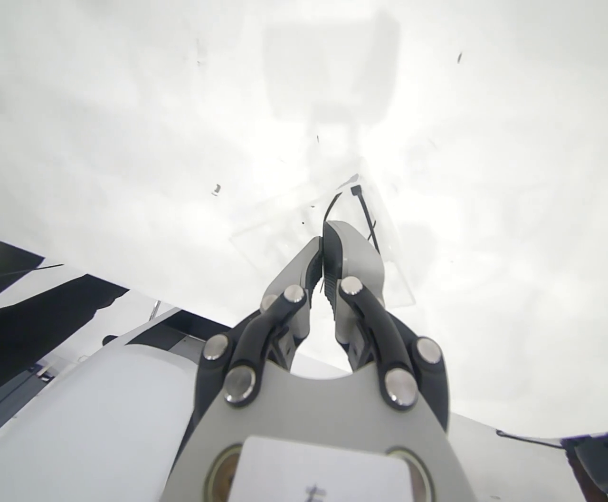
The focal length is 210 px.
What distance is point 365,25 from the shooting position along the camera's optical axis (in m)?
0.098

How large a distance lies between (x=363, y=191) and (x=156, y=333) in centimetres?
50.7

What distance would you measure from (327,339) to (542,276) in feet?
0.689

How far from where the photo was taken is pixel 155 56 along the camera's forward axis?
0.121 meters

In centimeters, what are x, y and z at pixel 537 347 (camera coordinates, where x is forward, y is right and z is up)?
(19.9, 20.3, -10.6)

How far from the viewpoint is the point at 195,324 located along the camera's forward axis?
22.73 inches

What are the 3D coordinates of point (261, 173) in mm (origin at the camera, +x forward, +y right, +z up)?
(150, -43, 43)

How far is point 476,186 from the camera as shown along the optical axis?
12.9cm

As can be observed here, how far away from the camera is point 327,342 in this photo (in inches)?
10.33

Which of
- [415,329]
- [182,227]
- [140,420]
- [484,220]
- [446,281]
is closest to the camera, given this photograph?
[484,220]

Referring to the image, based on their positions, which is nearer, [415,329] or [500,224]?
[500,224]

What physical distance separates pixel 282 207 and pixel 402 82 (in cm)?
10.7

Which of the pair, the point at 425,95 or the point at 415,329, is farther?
the point at 415,329

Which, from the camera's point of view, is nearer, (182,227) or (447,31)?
(447,31)

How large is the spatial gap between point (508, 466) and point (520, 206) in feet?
11.199

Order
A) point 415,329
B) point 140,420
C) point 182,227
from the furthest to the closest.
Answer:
point 140,420
point 415,329
point 182,227

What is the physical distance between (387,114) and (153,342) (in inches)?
21.05

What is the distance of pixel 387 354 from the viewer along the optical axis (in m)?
0.065

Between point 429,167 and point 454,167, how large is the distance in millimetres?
14

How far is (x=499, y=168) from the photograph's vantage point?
0.398 feet

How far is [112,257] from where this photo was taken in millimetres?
243

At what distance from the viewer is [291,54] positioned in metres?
0.109

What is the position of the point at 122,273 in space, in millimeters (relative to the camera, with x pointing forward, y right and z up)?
(258, -243, -47)
